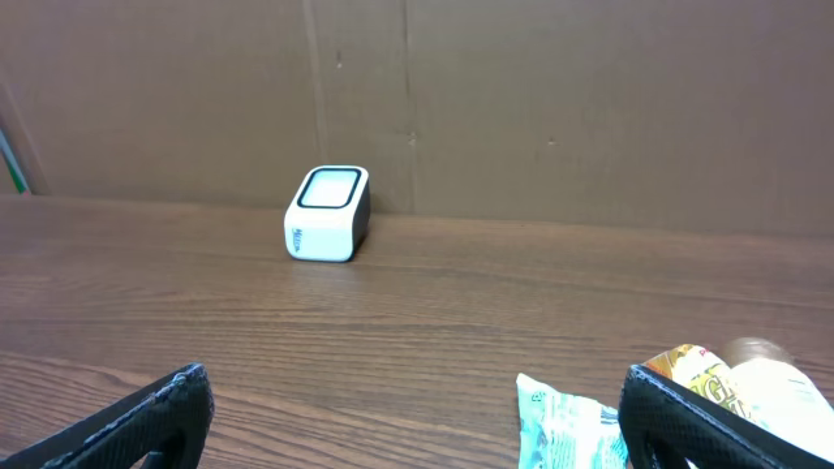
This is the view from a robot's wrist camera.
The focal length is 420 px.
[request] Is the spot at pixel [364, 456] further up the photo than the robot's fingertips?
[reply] No
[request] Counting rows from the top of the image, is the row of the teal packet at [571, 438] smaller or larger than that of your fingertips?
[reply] Larger
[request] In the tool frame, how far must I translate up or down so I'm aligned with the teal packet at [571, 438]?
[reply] 15.2 centimeters down
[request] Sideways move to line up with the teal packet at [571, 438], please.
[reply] 9.7 centimeters right
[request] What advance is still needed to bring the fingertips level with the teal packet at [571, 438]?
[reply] About 11.2 centimeters
